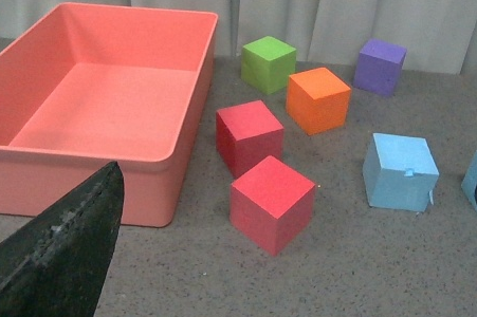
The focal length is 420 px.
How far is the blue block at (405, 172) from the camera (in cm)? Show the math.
Real span ≈ 8.4 cm
Edge pixels: (363, 168), (438, 176)
Span in the image = √((438 - 363)² + (176 - 168)²) = 75 px
Distance from the camera = focal length · real span / span in the image = 420 · 8.4 / 75 = 47.0 cm
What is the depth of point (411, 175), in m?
0.432
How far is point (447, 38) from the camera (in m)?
0.690
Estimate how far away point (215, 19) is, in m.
0.617
